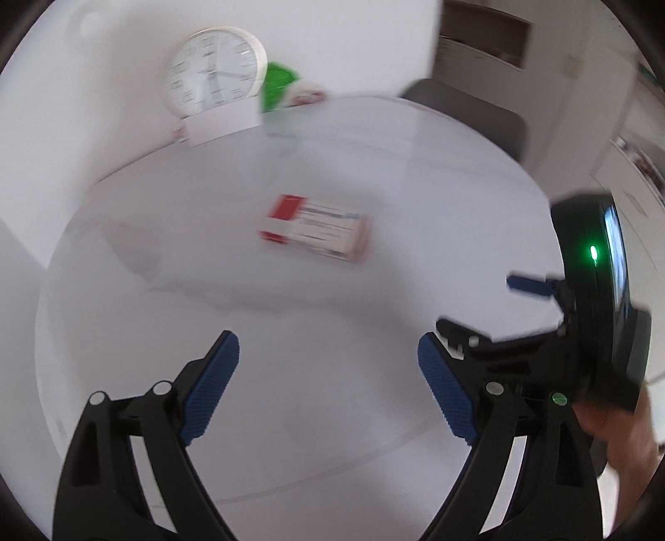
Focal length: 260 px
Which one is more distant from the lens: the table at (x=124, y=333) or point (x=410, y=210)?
Point (x=410, y=210)
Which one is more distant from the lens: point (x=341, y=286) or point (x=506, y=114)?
Point (x=506, y=114)
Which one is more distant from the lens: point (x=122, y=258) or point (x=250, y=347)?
Point (x=122, y=258)
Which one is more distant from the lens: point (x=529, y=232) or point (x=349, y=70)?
Point (x=349, y=70)
